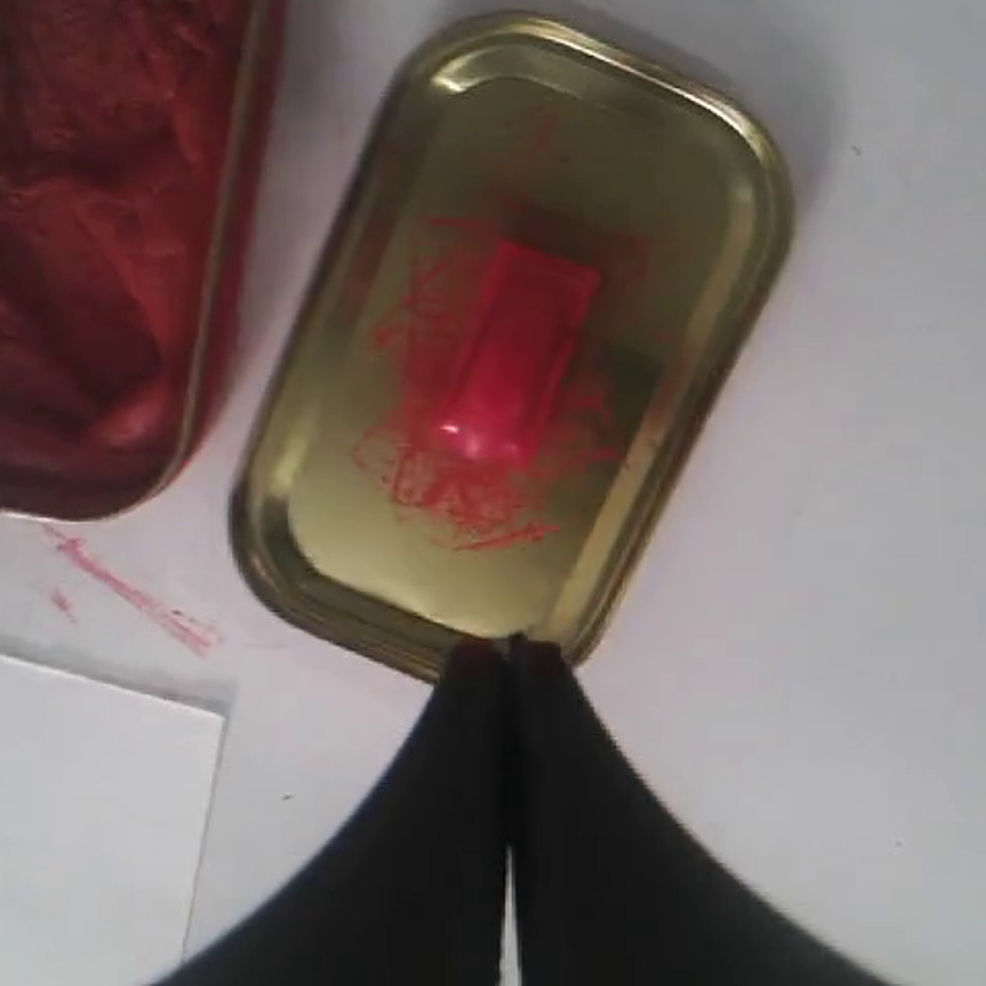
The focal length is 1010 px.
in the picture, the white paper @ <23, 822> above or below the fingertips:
below
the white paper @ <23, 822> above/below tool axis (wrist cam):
down by 9.5cm
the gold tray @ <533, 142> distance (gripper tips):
12.6cm
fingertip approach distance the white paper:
9.3cm
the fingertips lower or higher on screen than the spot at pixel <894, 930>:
higher
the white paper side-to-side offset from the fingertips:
left by 11.2cm
